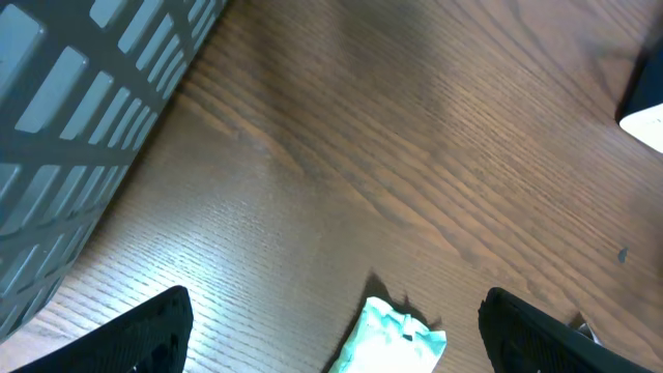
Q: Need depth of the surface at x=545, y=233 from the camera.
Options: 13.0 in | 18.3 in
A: 13.0 in
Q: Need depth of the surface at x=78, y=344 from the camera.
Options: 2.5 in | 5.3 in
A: 2.5 in
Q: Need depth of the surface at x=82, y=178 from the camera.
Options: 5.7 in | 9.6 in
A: 5.7 in
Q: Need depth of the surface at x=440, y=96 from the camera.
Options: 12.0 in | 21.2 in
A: 12.0 in
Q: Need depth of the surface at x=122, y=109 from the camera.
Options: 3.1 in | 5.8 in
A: 5.8 in
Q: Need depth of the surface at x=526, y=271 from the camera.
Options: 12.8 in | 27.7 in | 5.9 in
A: 12.8 in
